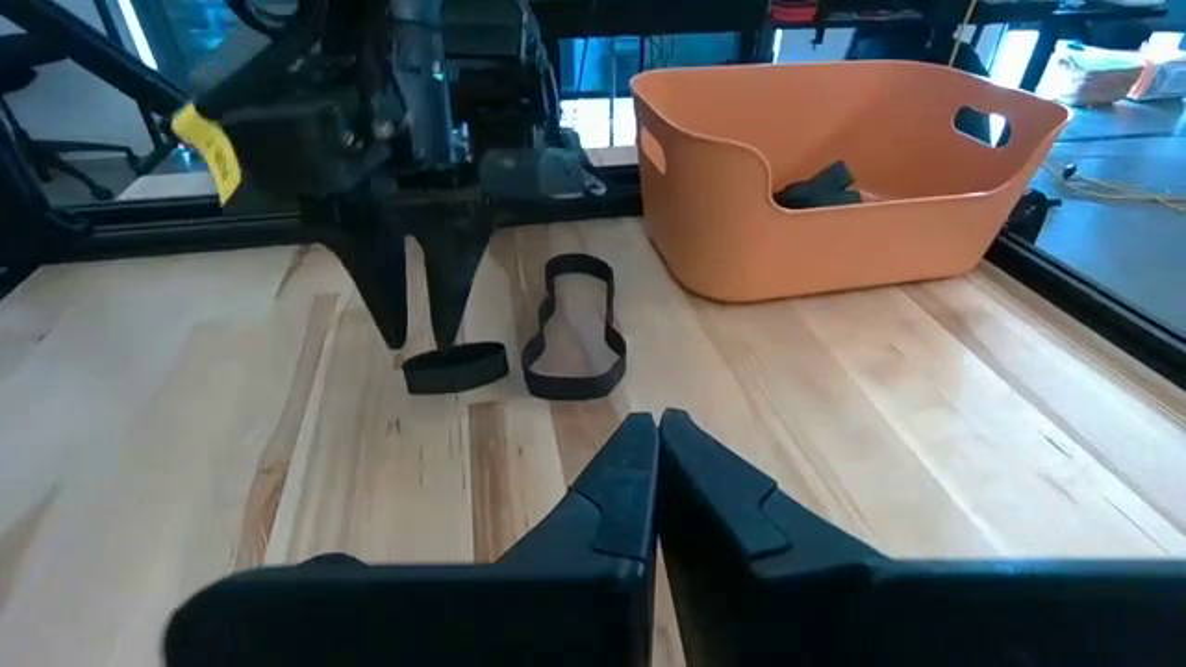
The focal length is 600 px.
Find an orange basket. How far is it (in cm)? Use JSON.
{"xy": [747, 126], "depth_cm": 50.7}
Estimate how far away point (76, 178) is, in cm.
264.8
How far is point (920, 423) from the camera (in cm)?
32.3
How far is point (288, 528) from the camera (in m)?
0.266
